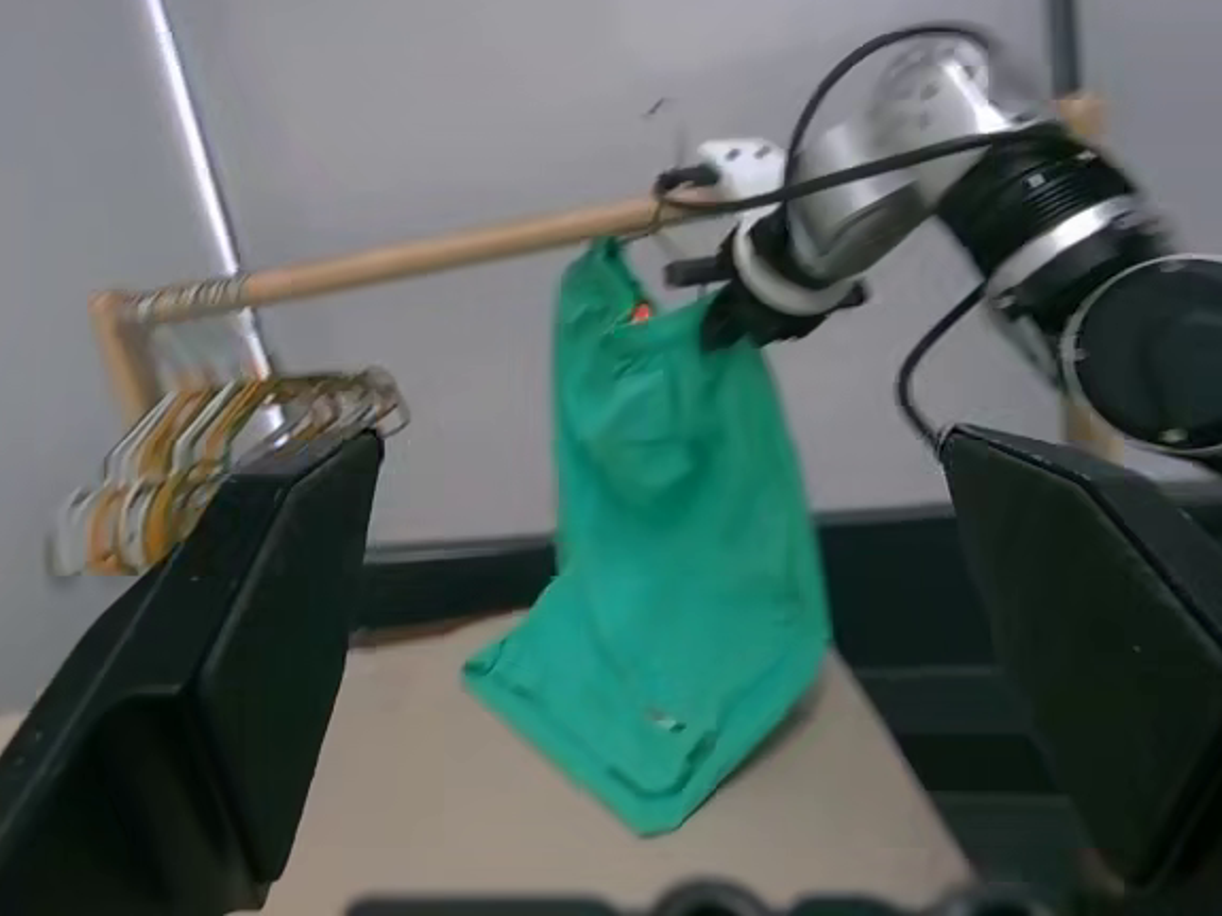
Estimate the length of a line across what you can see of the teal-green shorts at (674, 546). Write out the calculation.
Real span ≈ 29.8 cm
Edge pixels: (609, 806), (740, 285)
Span in the image = √((740 - 609)² + (806 - 285)²) = 537 px
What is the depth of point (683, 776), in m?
0.456
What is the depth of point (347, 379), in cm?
74.8
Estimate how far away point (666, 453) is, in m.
0.549
